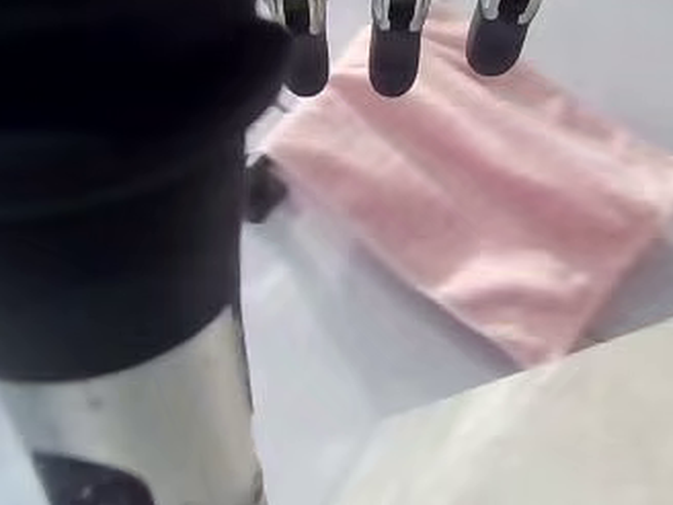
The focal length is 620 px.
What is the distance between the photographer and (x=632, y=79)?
771 mm

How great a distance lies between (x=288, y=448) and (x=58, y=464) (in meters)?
0.499

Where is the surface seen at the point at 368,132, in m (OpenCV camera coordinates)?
(0.035, -0.131, 0.658)

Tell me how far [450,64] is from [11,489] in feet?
2.032

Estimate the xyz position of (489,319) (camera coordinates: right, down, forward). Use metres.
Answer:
(0.142, 0.060, 0.575)

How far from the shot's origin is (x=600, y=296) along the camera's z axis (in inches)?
23.18

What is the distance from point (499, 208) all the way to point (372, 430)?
25.0cm

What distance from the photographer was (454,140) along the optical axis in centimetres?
65.1

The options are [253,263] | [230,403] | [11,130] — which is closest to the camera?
[11,130]

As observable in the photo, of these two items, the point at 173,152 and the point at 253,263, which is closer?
the point at 173,152

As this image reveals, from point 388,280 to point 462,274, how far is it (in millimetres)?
73

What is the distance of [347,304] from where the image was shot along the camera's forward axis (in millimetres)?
600

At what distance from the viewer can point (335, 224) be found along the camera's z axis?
0.633 metres

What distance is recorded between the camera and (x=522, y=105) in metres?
0.698

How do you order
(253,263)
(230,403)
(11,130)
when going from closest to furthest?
(11,130) < (230,403) < (253,263)

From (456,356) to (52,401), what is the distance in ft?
1.831

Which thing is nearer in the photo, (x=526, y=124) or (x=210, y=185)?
(x=210, y=185)

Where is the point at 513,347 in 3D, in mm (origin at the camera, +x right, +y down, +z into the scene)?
(162, 85, 567)

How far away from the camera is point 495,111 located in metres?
0.681

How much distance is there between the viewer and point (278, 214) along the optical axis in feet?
2.055

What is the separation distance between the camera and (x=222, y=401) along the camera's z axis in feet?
0.224

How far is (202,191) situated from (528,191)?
604 millimetres

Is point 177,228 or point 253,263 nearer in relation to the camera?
point 177,228
